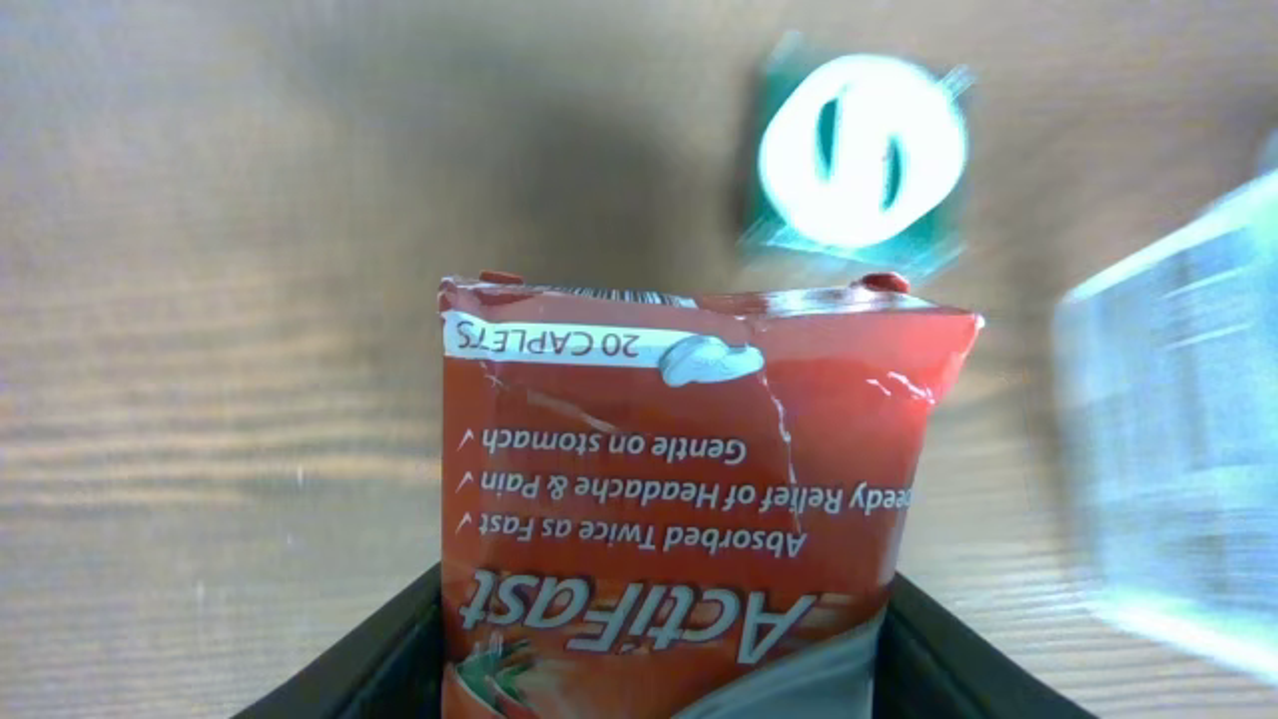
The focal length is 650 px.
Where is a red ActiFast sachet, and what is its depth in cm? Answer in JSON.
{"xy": [685, 430], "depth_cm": 7.1}
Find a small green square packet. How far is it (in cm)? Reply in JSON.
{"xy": [915, 250], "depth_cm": 20.7}
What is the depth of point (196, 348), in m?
0.225
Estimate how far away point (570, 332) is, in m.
0.071
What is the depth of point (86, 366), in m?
0.224
